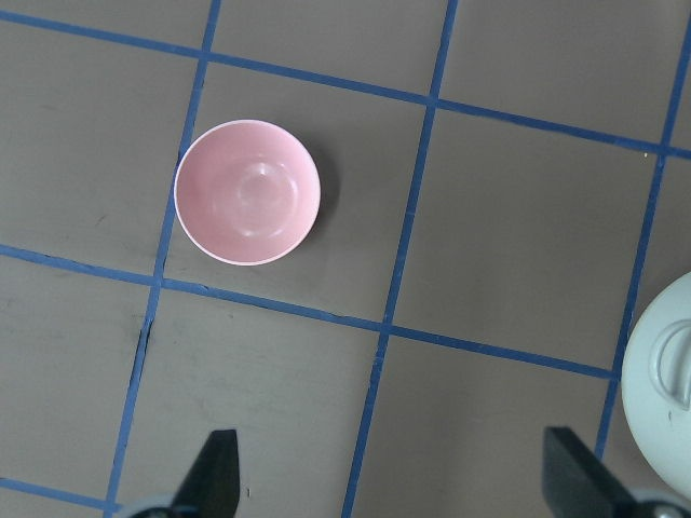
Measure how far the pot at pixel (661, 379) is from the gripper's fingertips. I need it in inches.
17.2 inches.
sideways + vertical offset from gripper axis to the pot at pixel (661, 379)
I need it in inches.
11.4 inches right, 3.6 inches down.
